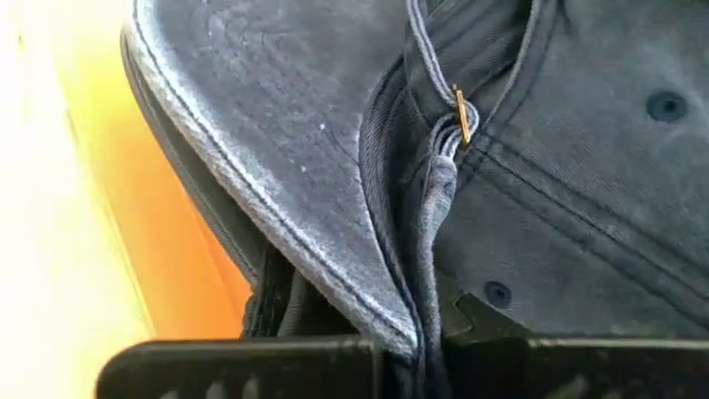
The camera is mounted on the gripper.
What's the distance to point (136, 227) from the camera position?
5.8 in

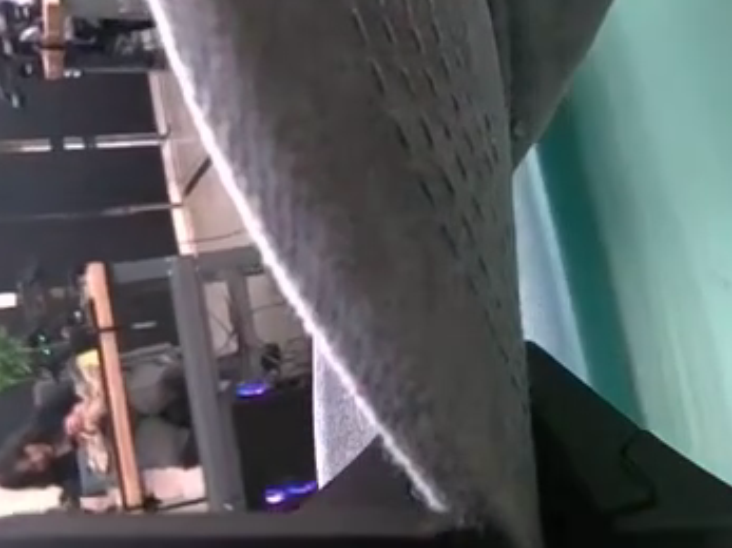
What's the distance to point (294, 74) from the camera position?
2.6 in

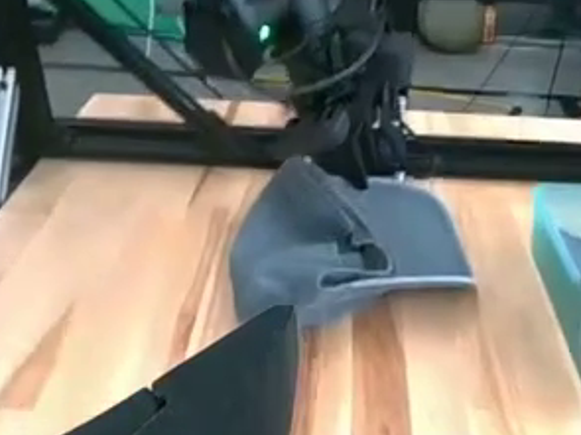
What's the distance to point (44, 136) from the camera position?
30.9 in

